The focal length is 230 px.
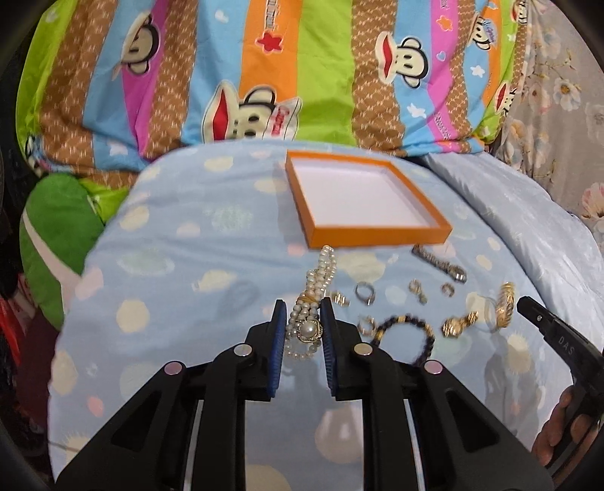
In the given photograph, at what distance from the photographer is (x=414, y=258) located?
26.2cm

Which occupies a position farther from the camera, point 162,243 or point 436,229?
point 436,229

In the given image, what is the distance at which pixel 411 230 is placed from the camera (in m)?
0.259

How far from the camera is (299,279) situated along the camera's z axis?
0.726ft

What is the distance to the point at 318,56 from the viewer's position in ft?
1.412

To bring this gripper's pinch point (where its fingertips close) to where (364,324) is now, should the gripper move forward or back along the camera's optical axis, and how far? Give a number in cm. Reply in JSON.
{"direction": "forward", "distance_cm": 6.4}

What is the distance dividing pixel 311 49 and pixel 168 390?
0.642 m

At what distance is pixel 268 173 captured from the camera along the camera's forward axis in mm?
356

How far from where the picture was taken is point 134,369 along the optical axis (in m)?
0.129

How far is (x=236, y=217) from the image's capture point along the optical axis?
0.893 ft

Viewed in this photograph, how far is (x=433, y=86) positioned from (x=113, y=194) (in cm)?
93.6

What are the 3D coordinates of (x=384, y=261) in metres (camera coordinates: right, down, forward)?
(0.093, 0.018, 0.251)

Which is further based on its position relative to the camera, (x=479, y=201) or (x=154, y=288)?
(x=479, y=201)

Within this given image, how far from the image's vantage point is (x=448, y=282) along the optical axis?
241mm

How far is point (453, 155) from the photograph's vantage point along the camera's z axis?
547 millimetres

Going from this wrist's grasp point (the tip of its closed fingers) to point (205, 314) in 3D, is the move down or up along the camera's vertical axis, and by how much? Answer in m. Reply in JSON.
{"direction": "down", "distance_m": 0.024}

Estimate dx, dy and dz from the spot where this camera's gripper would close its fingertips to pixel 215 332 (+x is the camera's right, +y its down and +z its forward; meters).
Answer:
(-0.070, 0.036, 0.039)

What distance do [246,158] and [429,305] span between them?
0.357 metres

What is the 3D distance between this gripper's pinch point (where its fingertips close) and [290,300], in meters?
0.075

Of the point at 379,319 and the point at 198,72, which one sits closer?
the point at 379,319

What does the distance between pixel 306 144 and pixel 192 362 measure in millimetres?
445

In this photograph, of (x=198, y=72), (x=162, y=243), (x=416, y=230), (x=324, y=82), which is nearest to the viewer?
(x=162, y=243)

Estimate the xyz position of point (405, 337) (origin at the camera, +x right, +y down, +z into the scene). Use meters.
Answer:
(0.095, 0.084, 0.187)

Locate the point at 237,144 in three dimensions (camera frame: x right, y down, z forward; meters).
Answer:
(-0.129, -0.202, 0.422)

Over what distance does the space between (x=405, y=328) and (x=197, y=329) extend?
0.606ft

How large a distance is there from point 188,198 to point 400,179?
0.354 metres

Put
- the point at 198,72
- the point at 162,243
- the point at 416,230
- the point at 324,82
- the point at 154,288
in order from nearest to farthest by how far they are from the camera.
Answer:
the point at 154,288, the point at 162,243, the point at 416,230, the point at 198,72, the point at 324,82
